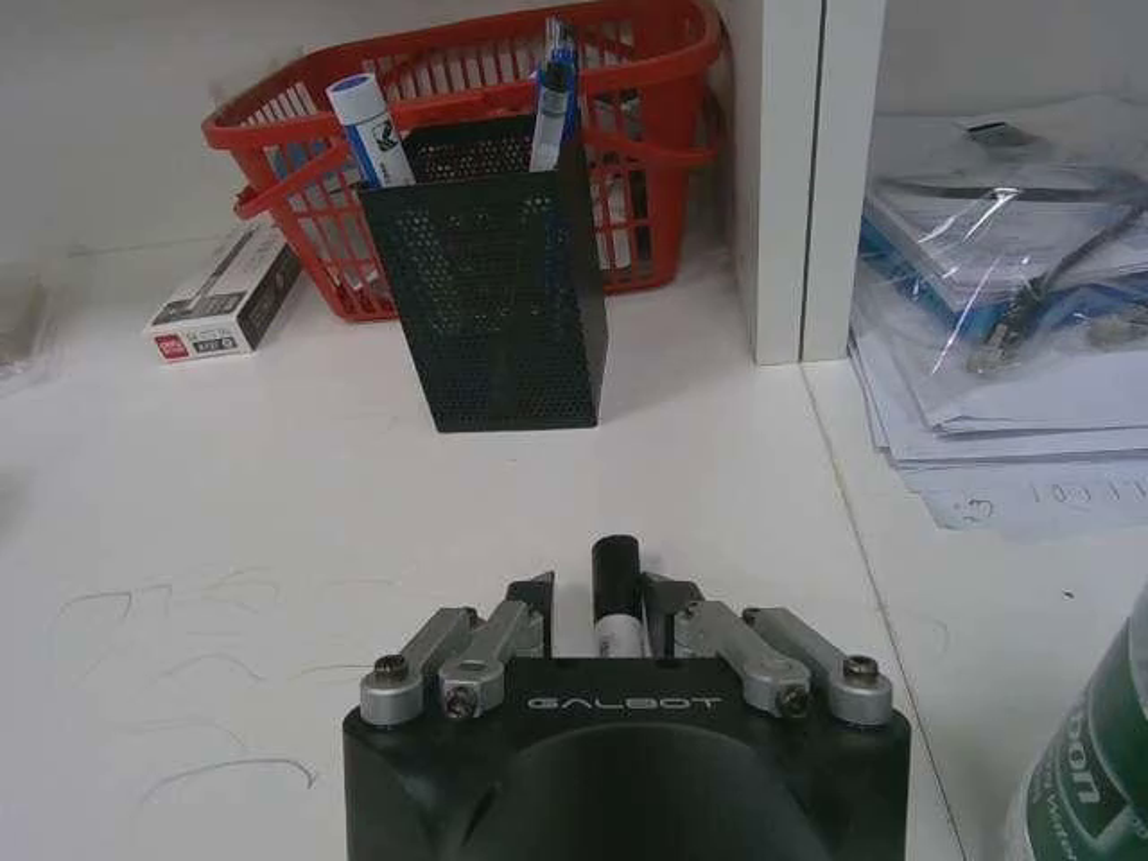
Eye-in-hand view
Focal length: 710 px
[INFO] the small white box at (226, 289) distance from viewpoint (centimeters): 41.2
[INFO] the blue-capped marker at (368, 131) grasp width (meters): 0.015
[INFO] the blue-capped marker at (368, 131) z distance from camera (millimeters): 232
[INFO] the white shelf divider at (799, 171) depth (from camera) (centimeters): 25.7
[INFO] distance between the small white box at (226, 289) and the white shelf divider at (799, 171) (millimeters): 325
